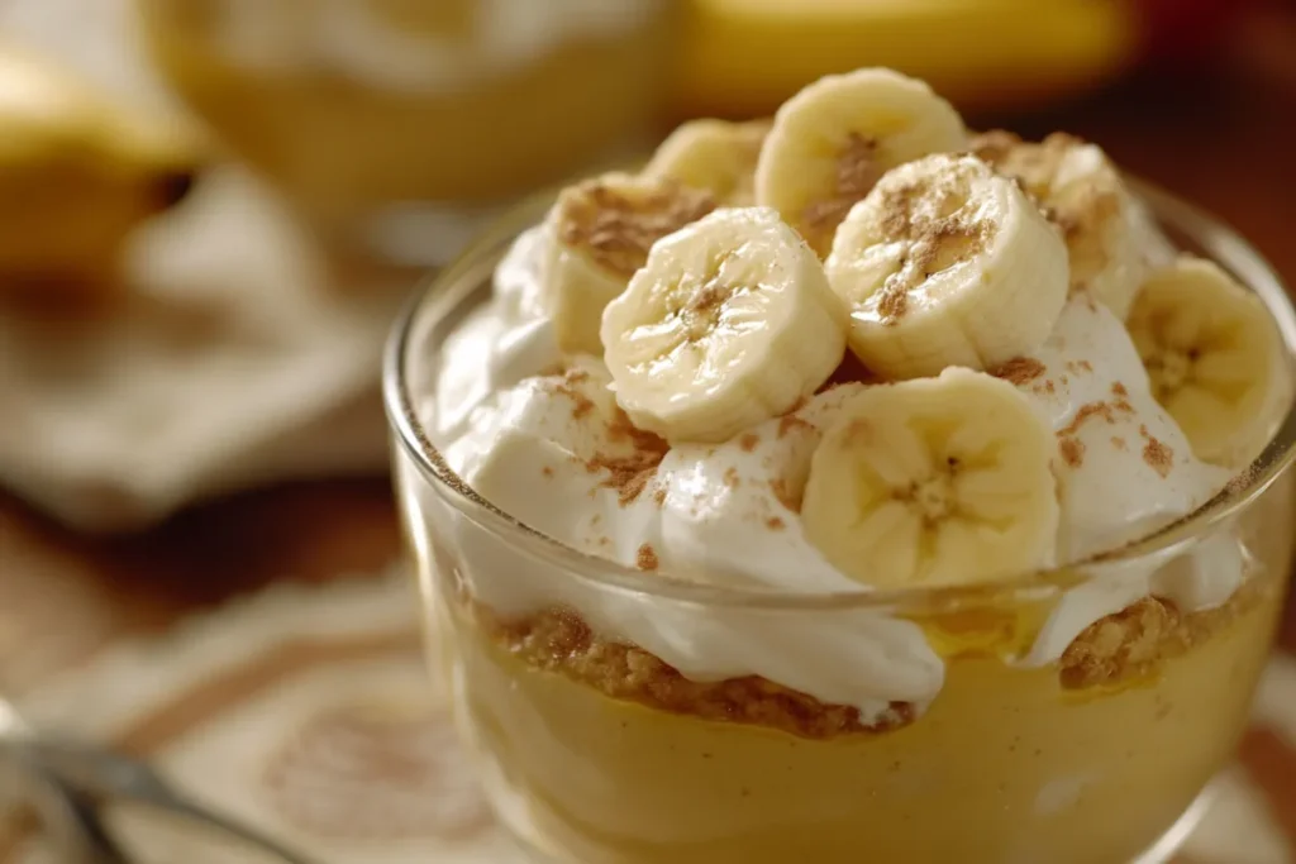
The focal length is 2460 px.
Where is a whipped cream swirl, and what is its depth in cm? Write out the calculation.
Position in the image: (761, 487)
Edge pixels: (449, 462), (1234, 539)
Apparent span = √((1234 − 449)² + (539 − 462)²) = 789 px
True span ≈ 9.3 cm
Distance = focal length × true span / apparent span = 2460 × 9.3 / 789 = 29.0 cm
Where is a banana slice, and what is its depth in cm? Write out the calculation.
Position in the image: (933, 483)
Edge pixels: (801, 506), (1047, 468)
Apparent span = √((1047 − 801)² + (506 − 468)²) = 249 px
True span ≈ 2.9 cm
Distance = focal length × true span / apparent span = 2460 × 2.9 / 249 = 28.7 cm
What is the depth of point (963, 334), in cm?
29.5
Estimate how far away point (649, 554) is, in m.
0.288
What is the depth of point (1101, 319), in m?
0.306
